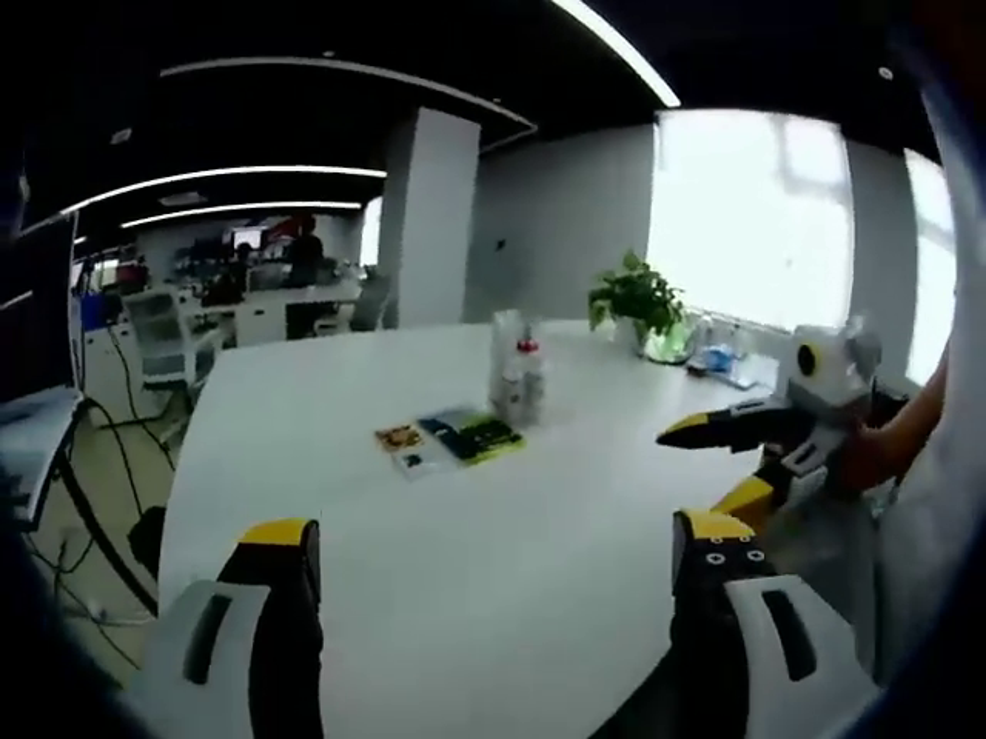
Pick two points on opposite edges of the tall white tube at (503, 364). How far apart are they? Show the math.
Real size ≈ 17.0 cm
Edge pixels: (501, 416), (507, 310)
Size in the image = sqrt((507 - 501)^2 + (416 - 310)^2) = 106 px
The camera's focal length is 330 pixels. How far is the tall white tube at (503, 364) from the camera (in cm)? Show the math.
Depth = focal length * real size / size in the image = 330 * 17.0 / 106 = 52.9 cm
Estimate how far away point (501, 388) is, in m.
0.52
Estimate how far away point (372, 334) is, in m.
1.08
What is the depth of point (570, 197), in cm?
282.9
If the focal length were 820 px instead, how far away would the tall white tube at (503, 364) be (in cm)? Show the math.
Depth = focal length * real size / size in the image = 820 * 17.0 / 106 = 131.5 cm
